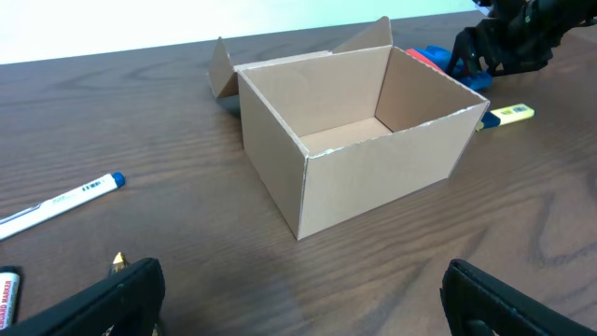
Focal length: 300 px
The distance between the lens and the cardboard box near (359,118) is 406 millimeters.
To line the gripper up with the yellow highlighter near (505,116), it needs to move 283 millimeters right.
Distance from the fingertips to the marker near (48,209): 275 millimeters.
